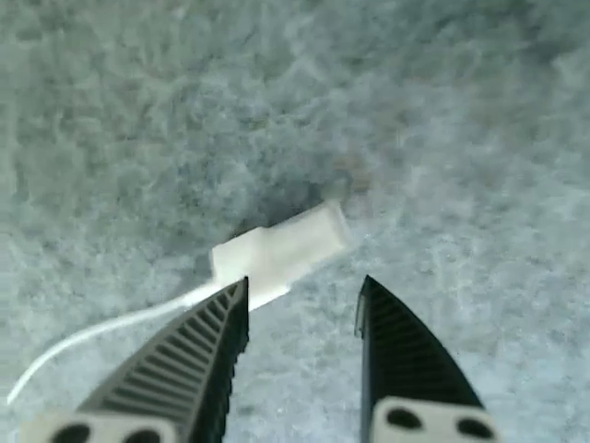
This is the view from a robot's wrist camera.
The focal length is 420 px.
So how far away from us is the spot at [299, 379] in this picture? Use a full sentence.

The z-distance from the camera to the spot at [299, 379] is 16.4 cm.

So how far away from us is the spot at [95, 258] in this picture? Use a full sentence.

The z-distance from the camera to the spot at [95, 258] is 13.8 cm.

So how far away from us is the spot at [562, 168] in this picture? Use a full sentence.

The z-distance from the camera to the spot at [562, 168] is 14.0 cm.

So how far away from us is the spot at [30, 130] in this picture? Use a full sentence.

The z-distance from the camera to the spot at [30, 130] is 12.1 cm.

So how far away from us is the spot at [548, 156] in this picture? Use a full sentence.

The z-distance from the camera to the spot at [548, 156] is 13.8 cm.

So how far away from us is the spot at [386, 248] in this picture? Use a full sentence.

The z-distance from the camera to the spot at [386, 248] is 14.5 cm.

